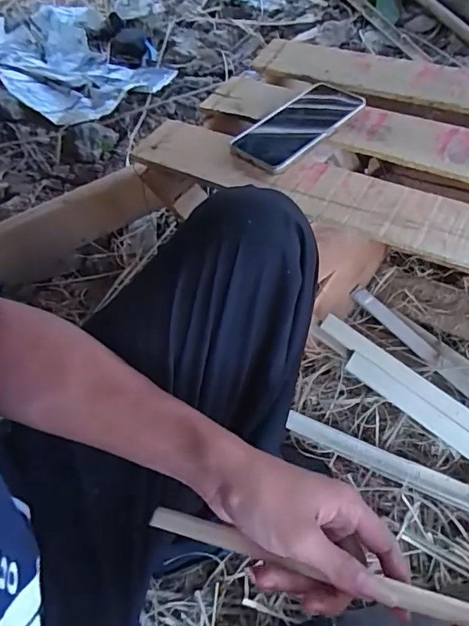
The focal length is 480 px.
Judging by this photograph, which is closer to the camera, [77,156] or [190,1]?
[77,156]

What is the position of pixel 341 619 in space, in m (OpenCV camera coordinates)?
(0.123, 0.337, 0.533)

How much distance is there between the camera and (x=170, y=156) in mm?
566

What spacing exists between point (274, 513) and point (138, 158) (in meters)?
0.426

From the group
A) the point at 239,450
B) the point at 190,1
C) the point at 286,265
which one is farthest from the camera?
the point at 190,1

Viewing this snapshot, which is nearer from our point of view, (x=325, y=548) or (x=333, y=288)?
(x=325, y=548)

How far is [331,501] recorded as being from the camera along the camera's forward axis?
0.316 meters

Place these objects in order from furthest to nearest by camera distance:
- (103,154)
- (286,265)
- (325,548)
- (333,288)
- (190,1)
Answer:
(190,1), (103,154), (333,288), (286,265), (325,548)

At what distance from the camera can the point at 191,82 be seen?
110.6 cm

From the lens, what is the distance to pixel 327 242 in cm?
68.8

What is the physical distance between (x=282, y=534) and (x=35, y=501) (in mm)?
205

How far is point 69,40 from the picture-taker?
4.052 feet

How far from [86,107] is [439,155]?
2.893 feet

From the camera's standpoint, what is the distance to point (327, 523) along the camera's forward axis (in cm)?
32.3

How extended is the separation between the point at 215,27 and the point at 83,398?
4.007 feet

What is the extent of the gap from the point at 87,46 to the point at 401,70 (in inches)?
36.40

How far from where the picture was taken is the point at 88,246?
901mm

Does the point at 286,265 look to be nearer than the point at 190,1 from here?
Yes

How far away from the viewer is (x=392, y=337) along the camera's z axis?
689 millimetres

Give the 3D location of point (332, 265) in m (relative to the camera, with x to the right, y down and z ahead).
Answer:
(0.149, -0.072, 0.697)

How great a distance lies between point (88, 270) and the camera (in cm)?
90.7

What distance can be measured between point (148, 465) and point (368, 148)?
400 millimetres

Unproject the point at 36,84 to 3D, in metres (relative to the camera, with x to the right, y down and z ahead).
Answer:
(-0.424, -0.511, 1.157)
